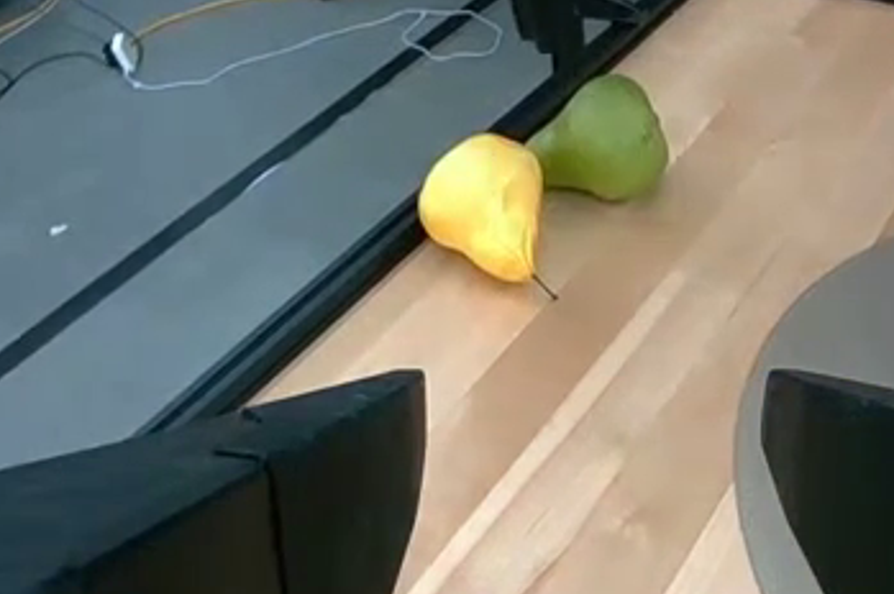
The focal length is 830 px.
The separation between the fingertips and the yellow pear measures 40.8 centimeters.
